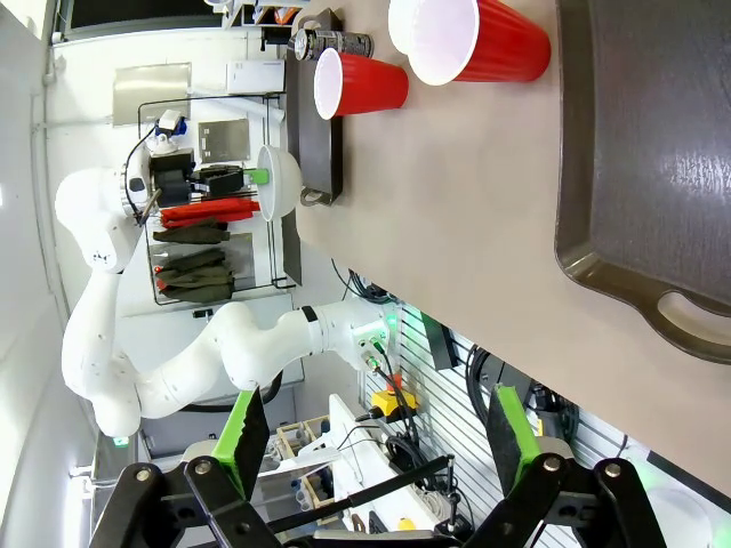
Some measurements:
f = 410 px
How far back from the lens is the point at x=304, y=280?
It's 426.6 centimeters away.
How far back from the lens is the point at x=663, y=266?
It's 26.0 centimeters away.
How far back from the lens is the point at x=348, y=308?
It's 97.8 centimeters away.
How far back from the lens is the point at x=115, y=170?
It's 52.2 centimeters away.
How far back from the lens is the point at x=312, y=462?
It's 104.6 centimeters away.
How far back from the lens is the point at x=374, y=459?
It's 104.3 centimeters away.
